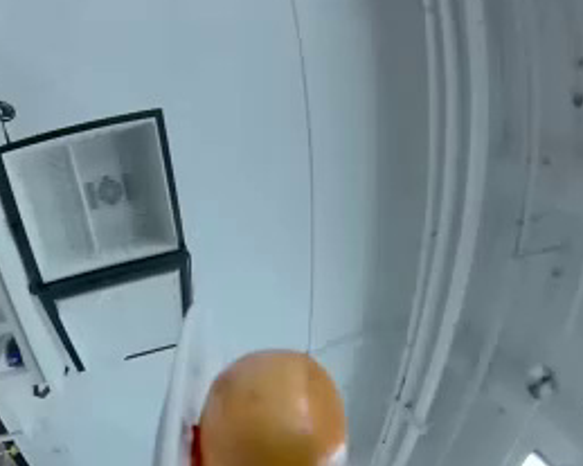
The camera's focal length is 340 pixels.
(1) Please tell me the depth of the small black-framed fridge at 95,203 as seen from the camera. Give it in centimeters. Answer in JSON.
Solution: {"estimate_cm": 100.7}
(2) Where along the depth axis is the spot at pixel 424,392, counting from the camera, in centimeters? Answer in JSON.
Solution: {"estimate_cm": 220.4}
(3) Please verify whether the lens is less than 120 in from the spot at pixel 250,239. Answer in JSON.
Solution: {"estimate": true}
